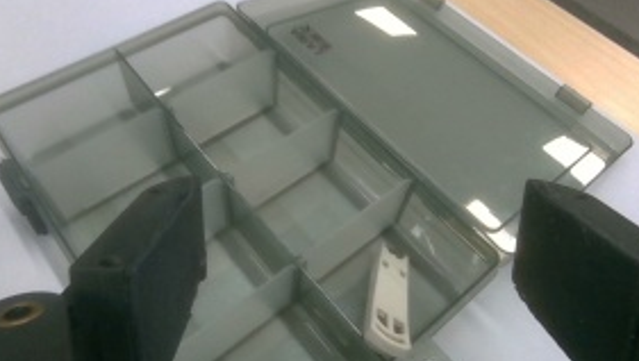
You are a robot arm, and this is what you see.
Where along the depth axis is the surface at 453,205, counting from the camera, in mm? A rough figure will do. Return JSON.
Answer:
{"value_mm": 204}
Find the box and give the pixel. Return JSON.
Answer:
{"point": [62, 101]}
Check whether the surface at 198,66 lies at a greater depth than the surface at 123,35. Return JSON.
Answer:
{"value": false}
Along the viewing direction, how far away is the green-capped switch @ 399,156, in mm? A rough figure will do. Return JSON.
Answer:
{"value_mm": null}
